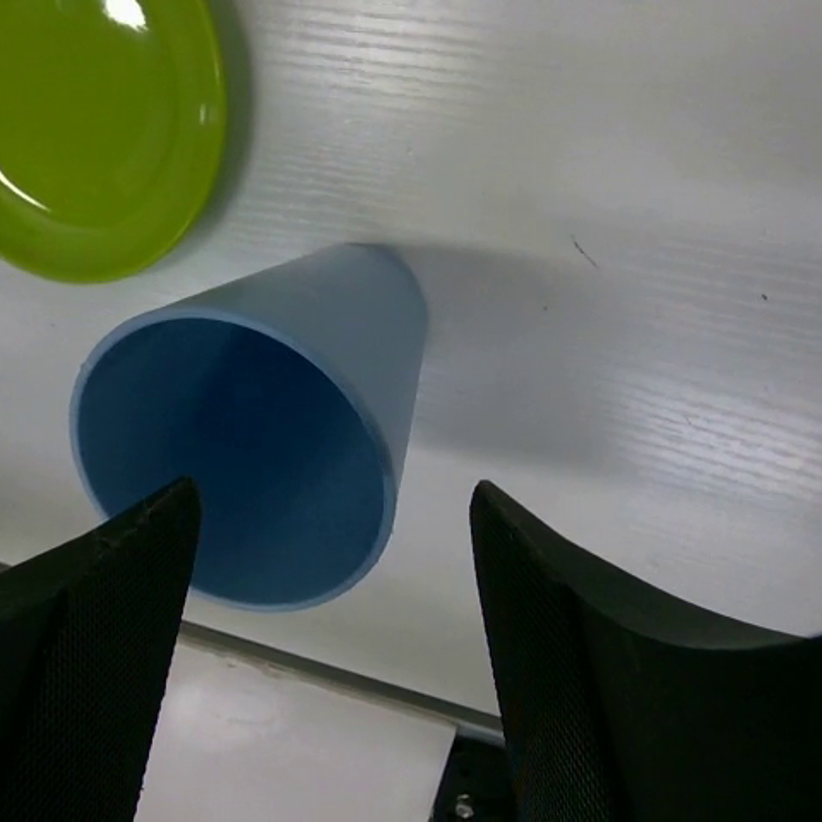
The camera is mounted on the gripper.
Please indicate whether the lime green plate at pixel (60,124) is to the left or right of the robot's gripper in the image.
left
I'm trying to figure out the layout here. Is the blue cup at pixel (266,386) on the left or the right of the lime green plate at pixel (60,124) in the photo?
right
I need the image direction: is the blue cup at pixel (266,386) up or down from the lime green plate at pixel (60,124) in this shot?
down
